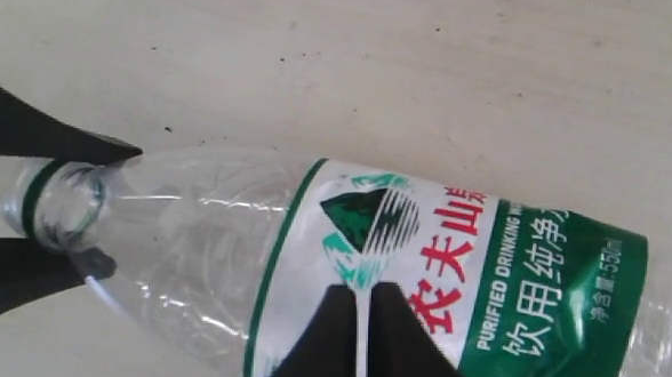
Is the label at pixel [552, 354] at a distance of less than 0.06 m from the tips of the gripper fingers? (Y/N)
Y.
